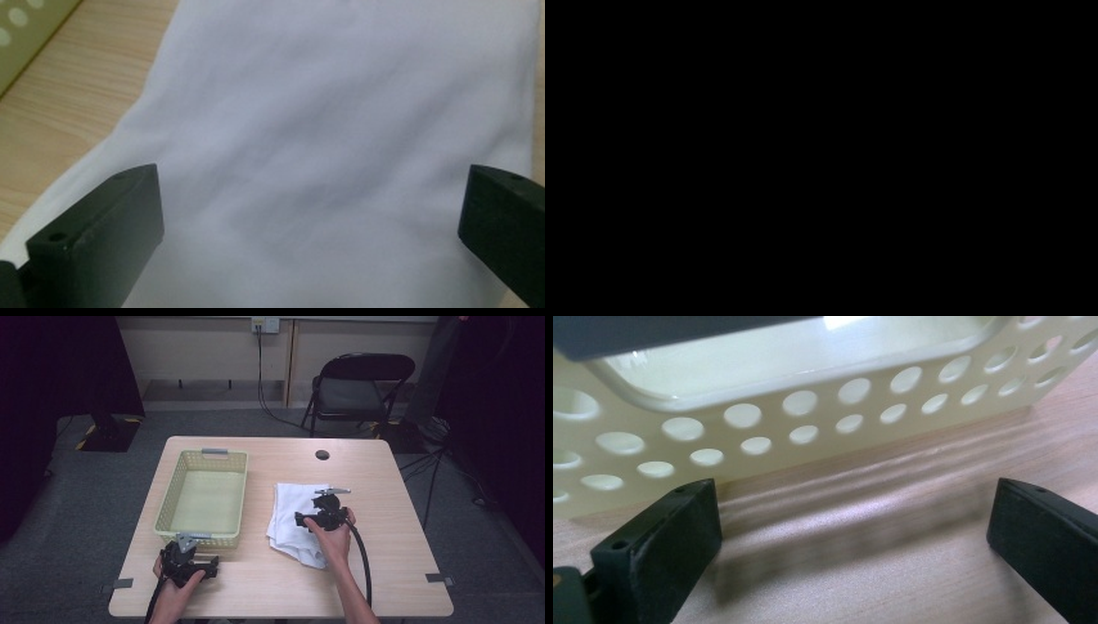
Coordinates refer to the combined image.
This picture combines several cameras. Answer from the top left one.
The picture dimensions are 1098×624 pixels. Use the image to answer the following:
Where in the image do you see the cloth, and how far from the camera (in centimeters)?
[323,125], 13.1 centimeters

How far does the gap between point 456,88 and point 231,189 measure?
0.312 ft

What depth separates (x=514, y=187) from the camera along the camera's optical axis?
74 mm

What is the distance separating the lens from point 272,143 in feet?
0.43

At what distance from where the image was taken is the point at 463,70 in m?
0.13

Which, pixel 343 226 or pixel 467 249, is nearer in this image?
pixel 467 249

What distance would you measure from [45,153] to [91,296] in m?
0.14

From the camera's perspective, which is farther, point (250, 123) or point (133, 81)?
point (133, 81)

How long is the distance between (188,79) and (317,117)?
2.47 inches

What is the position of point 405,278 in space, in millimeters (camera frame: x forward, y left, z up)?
(105, -43, -41)

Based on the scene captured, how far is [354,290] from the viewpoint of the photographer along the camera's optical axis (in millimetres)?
106

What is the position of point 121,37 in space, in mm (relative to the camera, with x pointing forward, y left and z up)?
(203, 92, 72)

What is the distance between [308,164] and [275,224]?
0.03 metres

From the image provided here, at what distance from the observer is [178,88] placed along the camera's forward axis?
0.492 ft

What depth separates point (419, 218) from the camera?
111 millimetres

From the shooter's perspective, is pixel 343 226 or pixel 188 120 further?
pixel 188 120

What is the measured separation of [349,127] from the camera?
128 mm

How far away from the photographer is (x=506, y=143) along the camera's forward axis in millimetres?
117
